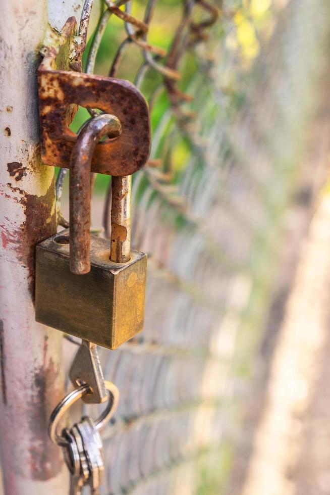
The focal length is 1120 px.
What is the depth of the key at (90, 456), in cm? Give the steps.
Endpoints: (87, 417), (96, 494)
Physical size ≈ 3.6 cm
Apparent size = √((96 - 87)² + (494 - 417)²) = 78 px
Depth = focal length × physical size / apparent size = 1120 × 3.6 / 78 = 51.7 cm
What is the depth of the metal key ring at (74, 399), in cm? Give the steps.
Endpoints: (49, 425), (119, 396)
Physical size ≈ 3.5 cm
Apparent size = √((119 - 49)² + (425 - 396)²) = 76 px
Depth = focal length × physical size / apparent size = 1120 × 3.5 / 76 = 51.6 cm
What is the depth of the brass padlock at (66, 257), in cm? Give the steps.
Endpoints: (102, 115), (102, 347)
Physical size ≈ 10.0 cm
Apparent size = 347 - 115 = 232 px
Depth = focal length × physical size / apparent size = 1120 × 10.0 / 232 = 48.3 cm
